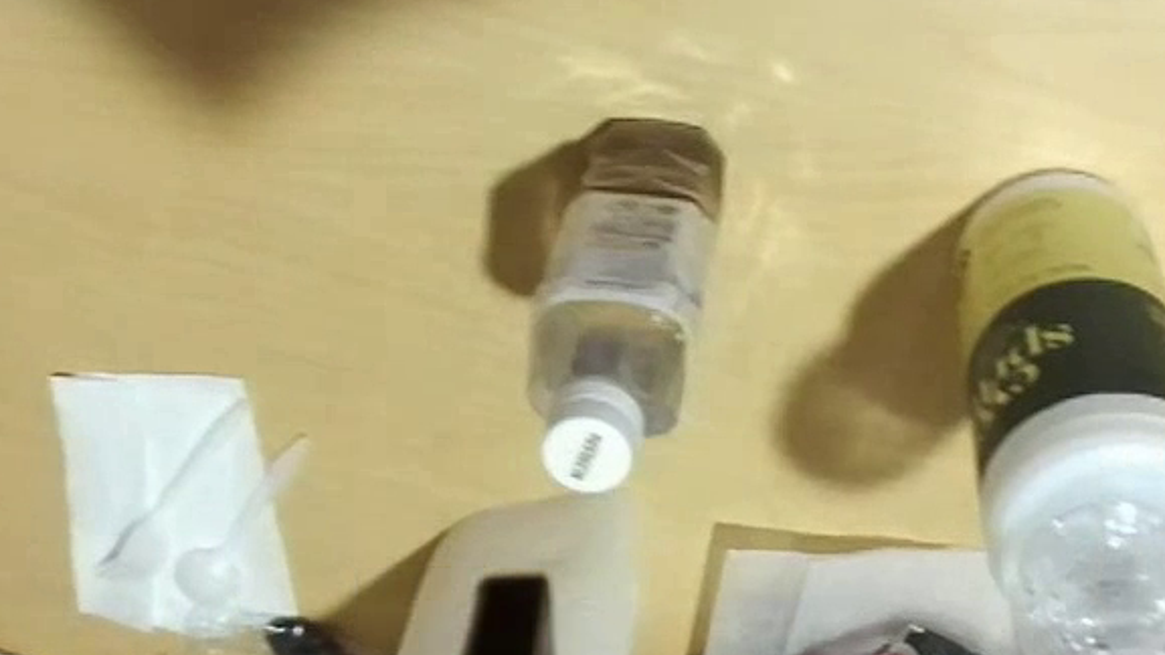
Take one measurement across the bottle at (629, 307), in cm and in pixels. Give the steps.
Actual size ≈ 5.6 cm
Edge pixels: (540, 289), (698, 321)
Size in the image = √((698 − 540)² + (321 − 289)²) = 161 px
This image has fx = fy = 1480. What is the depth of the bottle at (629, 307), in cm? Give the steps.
Depth = focal length × actual size ÷ size in the image = 1480 × 5.6 ÷ 161 = 51.5 cm
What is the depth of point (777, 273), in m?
0.674
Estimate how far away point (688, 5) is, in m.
0.605
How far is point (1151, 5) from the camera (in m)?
0.590
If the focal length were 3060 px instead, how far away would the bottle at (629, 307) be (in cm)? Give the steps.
Depth = focal length × actual size ÷ size in the image = 3060 × 5.6 ÷ 161 = 106.4 cm
